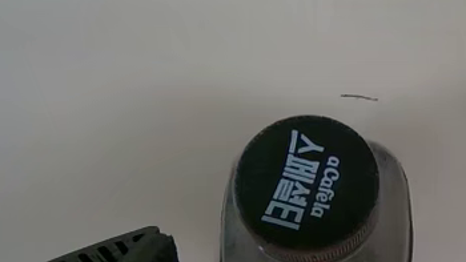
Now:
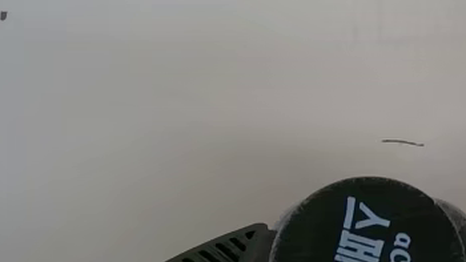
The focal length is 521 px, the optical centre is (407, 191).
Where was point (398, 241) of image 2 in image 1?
[330, 162]
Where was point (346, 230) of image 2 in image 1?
[291, 154]
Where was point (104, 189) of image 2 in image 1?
[63, 144]
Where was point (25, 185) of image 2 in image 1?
out of view
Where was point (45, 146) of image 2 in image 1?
[1, 104]
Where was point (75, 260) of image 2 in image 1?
[38, 208]
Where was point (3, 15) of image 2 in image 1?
out of view
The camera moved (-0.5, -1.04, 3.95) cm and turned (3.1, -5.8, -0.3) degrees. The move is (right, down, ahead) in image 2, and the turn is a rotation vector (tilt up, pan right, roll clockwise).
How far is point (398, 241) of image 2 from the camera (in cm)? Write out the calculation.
Same point in image 1: (330, 162)
Lens distortion: small
Corrected for the turn = (330, 162) rotated by (-3.1, 5.8, 0.3) degrees = (383, 190)
Disparity in y = 190 − 241 = -51 px
Pixels from centre = 190 − 191 = -1 px
Depth = (focal length × move down − pixels from centre × move ahead) / disparity = (521 × (-1.04) − (-1) × 3.95) / (-51) = (-541.84 − (-3.95)) / (-51) = -537.89 / (-51) = 10.5 cm
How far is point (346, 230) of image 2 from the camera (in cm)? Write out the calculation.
Same point in image 1: (291, 154)
Lens distortion: small
Corrected for the turn = (291, 154) rotated by (-3.1, 5.8, 0.3) degrees = (346, 182)
Disparity in y = 182 − 230 = -48 px
Pixels from centre = 182 − 191 = -9 px
Depth = (focal length × move down − pixels from centre × move ahead) / disparity = (521 × (-1.04) − (-9) × 3.95) / (-48) = (-541.84 − (-35.55)) / (-48) = -506.29 / (-48) = 10.5 cm
